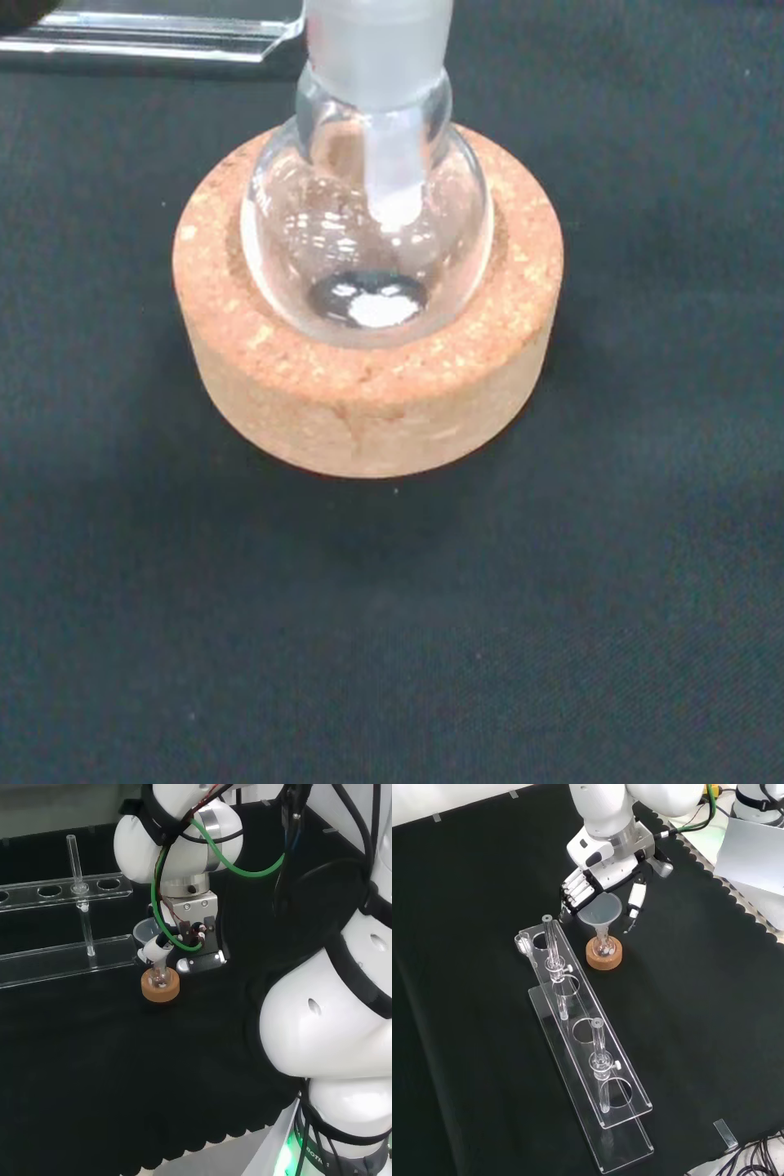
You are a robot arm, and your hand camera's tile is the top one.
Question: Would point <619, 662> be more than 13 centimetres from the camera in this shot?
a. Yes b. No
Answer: a.

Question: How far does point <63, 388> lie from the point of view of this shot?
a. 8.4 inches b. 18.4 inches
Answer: a.

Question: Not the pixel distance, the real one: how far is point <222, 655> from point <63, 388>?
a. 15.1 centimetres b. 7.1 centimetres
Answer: b.

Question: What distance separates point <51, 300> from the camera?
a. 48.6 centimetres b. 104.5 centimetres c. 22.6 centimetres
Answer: c.

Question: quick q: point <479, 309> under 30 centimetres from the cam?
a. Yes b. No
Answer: a.

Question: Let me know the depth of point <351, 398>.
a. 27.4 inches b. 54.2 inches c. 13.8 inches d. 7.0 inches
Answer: d.

